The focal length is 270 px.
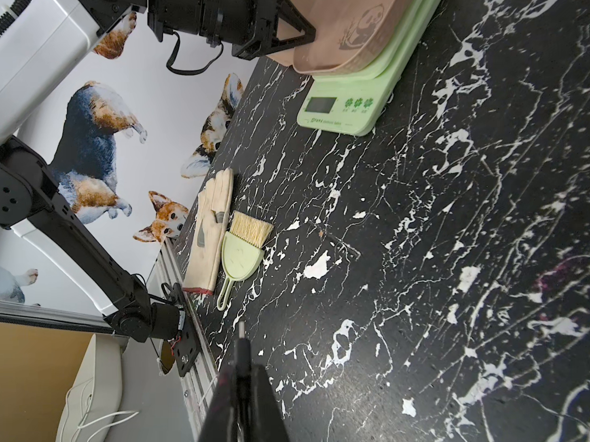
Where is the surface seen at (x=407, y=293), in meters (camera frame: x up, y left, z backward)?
(-0.059, -0.095, -0.259)

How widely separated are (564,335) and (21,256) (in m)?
0.923

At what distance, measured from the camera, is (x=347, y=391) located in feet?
0.867

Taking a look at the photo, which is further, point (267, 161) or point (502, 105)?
point (267, 161)

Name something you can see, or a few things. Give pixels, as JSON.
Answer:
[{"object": "small dark plug", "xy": [241, 329]}]

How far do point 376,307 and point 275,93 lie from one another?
43.2 cm

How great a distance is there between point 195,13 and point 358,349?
1.182 feet

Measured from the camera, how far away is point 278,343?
338 mm

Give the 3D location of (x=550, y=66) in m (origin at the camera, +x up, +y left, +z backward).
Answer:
(0.109, -0.189, -0.245)

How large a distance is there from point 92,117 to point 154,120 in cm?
13.8

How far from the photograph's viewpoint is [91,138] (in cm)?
56.8

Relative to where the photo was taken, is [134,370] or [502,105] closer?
[502,105]

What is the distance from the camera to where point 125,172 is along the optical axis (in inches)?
25.01

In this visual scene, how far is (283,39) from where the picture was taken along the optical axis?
0.359m

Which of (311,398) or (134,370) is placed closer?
(311,398)

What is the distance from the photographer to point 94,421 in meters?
0.582

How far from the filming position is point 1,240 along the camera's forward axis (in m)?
0.535

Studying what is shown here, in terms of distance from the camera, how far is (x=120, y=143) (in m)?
0.607
